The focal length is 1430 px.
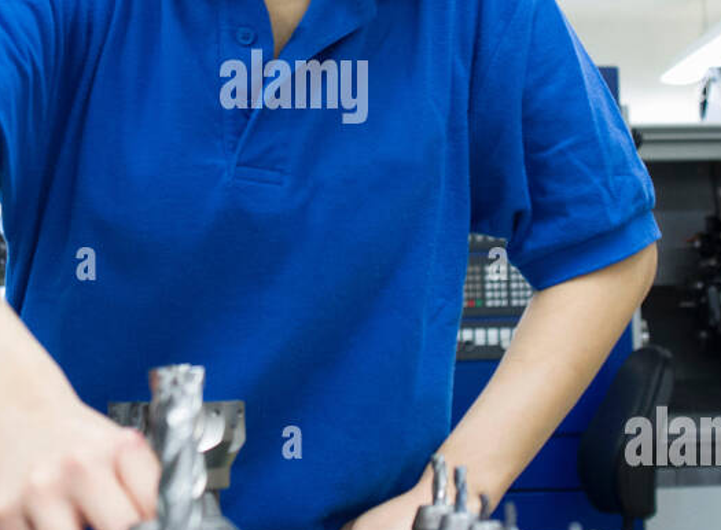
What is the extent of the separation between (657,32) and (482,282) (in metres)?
6.27

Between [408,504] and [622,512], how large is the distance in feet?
7.58

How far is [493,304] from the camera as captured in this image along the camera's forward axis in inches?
150

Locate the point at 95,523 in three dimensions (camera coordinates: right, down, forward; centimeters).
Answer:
(-12, 12, 68)

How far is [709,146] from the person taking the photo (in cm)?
387

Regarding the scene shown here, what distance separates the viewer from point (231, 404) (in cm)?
104

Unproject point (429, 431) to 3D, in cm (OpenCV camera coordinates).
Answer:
(6, 15, 128)

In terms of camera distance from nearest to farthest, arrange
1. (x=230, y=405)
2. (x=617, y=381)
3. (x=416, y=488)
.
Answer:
(x=230, y=405), (x=416, y=488), (x=617, y=381)

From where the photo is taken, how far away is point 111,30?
1.15 m

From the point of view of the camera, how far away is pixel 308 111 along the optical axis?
1.17 meters

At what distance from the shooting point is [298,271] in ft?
3.83

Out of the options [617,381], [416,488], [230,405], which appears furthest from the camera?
[617,381]

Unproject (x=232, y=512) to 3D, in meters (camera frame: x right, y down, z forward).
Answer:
(-0.10, 0.20, 1.19)

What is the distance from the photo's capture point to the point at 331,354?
1202mm

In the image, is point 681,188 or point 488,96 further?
point 681,188

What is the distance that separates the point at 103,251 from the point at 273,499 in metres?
0.25

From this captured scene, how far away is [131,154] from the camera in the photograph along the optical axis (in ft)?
3.72

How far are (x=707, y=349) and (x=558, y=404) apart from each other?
2.75 metres

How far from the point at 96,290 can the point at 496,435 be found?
0.37 m

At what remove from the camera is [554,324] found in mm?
1323

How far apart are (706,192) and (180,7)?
119 inches

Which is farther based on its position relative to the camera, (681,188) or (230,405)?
(681,188)

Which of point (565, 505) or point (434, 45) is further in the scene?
point (565, 505)
